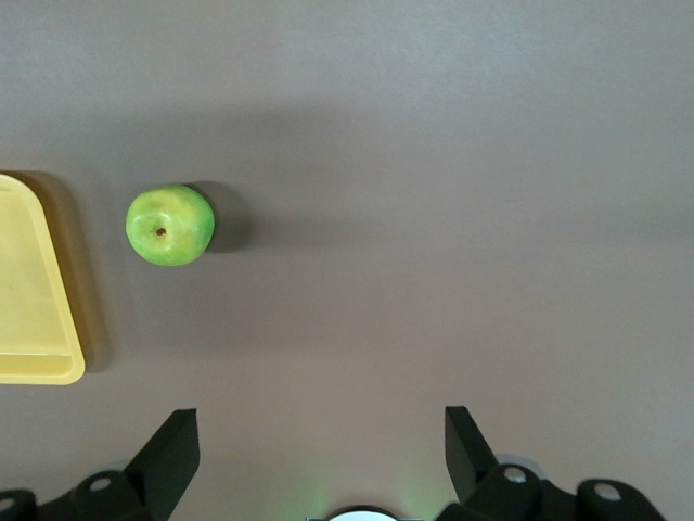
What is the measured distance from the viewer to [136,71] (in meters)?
0.404

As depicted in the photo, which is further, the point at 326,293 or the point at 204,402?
the point at 204,402

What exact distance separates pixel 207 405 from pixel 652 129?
24.22 inches

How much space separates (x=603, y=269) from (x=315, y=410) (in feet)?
1.315

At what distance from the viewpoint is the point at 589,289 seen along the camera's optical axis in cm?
49.0

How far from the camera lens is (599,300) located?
1.626 ft

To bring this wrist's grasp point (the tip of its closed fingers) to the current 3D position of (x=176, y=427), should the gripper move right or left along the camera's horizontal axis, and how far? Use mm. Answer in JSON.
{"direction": "left", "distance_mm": 44}

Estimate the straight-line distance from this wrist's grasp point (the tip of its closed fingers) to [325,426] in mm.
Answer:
449

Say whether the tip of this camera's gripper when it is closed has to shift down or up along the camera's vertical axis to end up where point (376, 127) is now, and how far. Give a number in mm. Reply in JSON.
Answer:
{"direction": "up", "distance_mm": 195}

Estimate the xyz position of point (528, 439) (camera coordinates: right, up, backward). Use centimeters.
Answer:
(25.1, -24.8, -58.5)

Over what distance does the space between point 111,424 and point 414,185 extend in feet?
1.740

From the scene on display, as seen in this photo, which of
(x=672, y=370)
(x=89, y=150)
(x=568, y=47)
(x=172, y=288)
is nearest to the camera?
(x=568, y=47)

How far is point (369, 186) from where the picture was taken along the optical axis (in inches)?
17.55

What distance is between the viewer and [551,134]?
42.1 cm

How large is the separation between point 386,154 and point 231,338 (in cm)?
29.2

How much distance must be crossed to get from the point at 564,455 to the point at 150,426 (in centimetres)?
59.1

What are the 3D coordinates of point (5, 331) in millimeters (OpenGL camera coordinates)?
(-431, -87, -522)

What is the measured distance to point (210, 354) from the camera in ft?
1.757

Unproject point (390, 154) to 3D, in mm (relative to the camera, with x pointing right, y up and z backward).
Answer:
(43, 111, -432)

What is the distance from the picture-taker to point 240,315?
1.680 ft

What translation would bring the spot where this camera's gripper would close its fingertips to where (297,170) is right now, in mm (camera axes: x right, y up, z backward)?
(-44, 155, -277)

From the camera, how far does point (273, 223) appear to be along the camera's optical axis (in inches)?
18.27

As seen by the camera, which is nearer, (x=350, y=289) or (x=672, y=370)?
(x=350, y=289)

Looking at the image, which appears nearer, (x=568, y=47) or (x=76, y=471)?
(x=568, y=47)

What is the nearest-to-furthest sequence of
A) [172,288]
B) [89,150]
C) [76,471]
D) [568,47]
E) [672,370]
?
[568,47] < [89,150] < [172,288] < [672,370] < [76,471]

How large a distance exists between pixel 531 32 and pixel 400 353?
0.374m

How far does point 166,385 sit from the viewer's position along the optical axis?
21.93 inches
